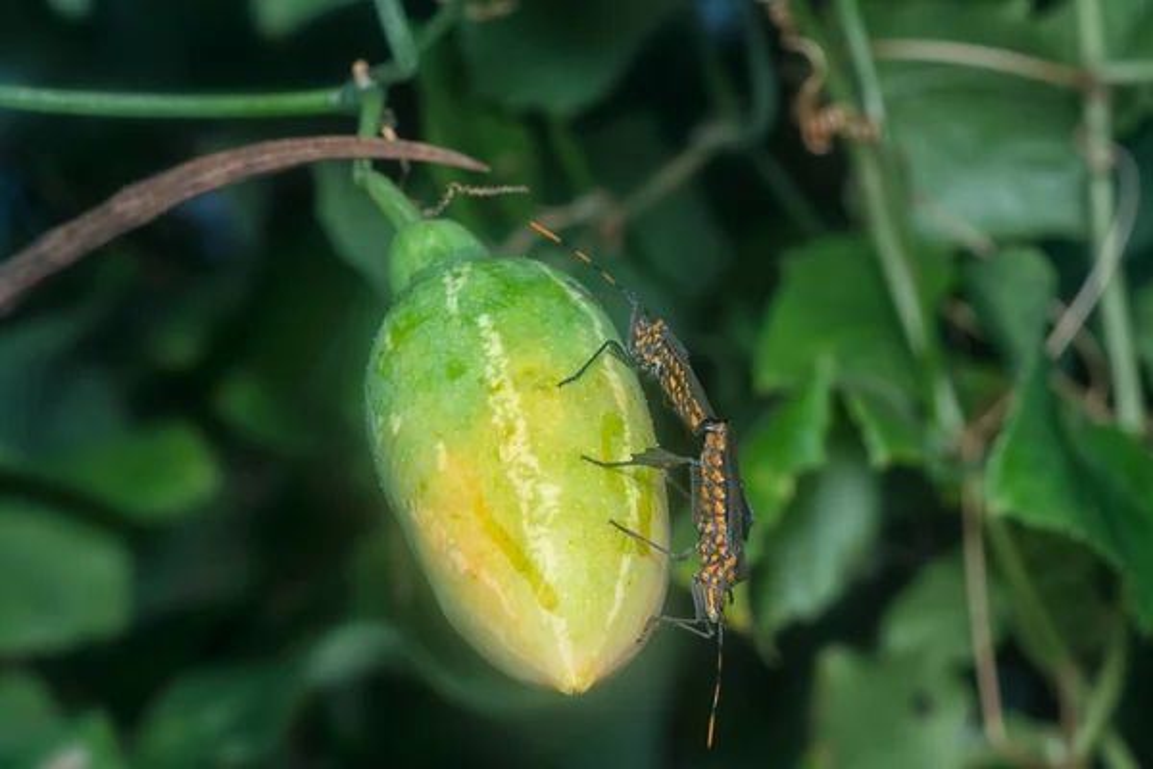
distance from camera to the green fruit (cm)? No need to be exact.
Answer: Close to 22 centimeters.
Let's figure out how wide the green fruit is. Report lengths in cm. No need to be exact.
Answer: 3 centimeters, roughly.
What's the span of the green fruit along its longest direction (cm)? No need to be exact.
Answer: I make the green fruit about 5 centimeters.
